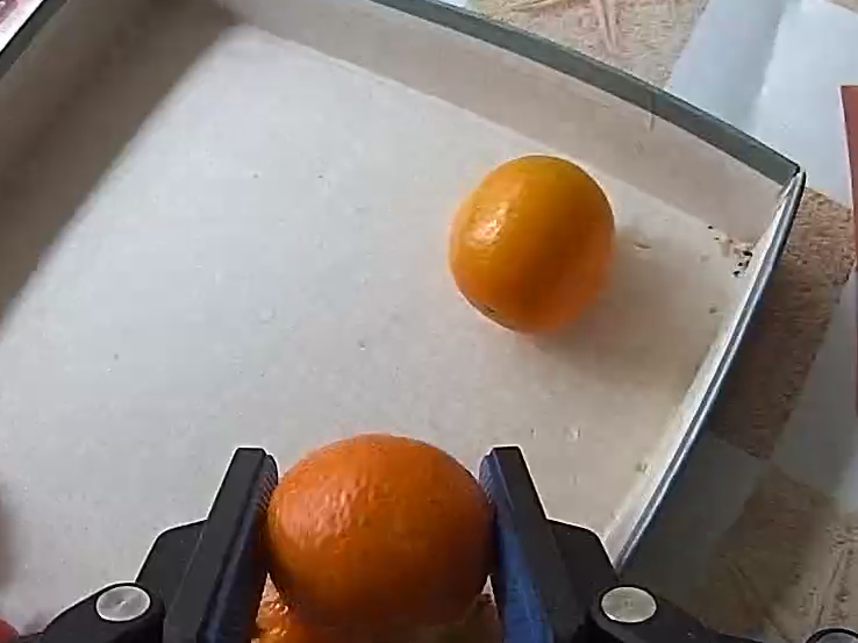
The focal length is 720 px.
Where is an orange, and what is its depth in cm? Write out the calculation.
Position in the image: (530, 242)
Edges: (473, 304), (595, 182)
Apparent span = √((595 - 473)² + (304 - 182)²) = 173 px
Physical span ≈ 3.4 cm
Distance = focal length × physical span / apparent span = 720 × 3.4 / 173 = 14.2 cm
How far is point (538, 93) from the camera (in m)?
0.156
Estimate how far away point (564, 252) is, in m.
0.130
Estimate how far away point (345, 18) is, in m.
0.175
